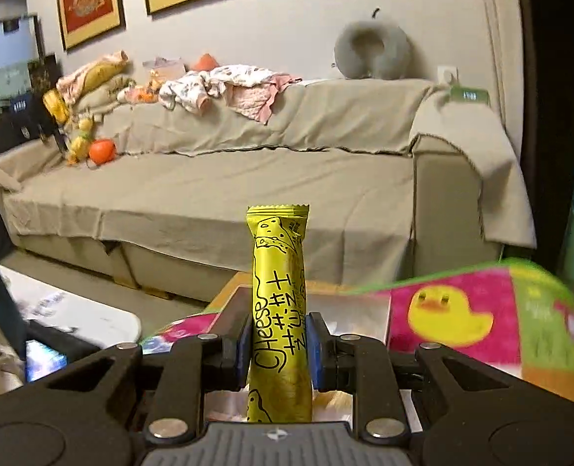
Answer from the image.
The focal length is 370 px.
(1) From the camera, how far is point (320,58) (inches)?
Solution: 60.9 inches
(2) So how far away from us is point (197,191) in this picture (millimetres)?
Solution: 1237 millimetres
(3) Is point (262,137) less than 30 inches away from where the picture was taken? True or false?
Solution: false
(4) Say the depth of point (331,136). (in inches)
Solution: 57.4 inches
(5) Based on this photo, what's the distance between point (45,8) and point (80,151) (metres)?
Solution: 1.402 metres
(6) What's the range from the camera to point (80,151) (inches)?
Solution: 75.0 inches
